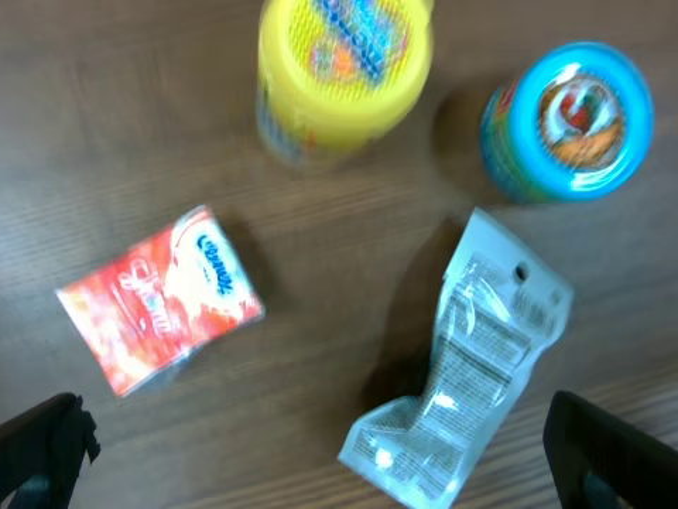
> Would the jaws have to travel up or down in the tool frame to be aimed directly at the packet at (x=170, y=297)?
down
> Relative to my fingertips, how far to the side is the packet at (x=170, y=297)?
left by 6.1 cm
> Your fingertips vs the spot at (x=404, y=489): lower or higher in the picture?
higher
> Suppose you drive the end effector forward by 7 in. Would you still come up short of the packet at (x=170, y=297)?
no
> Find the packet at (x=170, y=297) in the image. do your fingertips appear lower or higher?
lower
